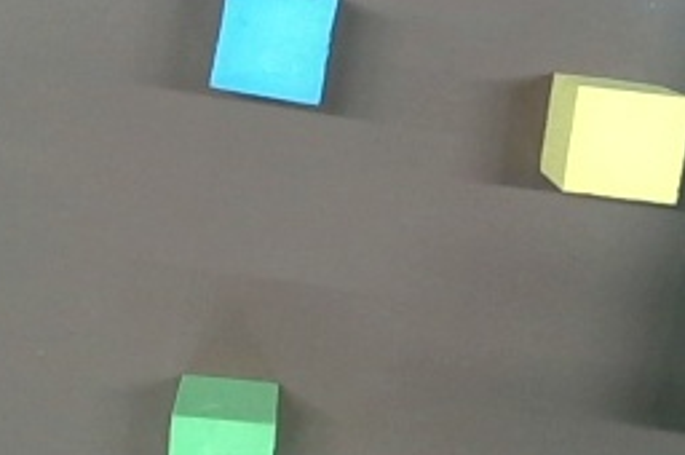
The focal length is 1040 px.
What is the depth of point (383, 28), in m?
0.613
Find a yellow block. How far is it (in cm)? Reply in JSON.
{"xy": [616, 135], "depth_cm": 56.0}
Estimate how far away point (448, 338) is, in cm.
64.7
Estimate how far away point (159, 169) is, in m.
0.627
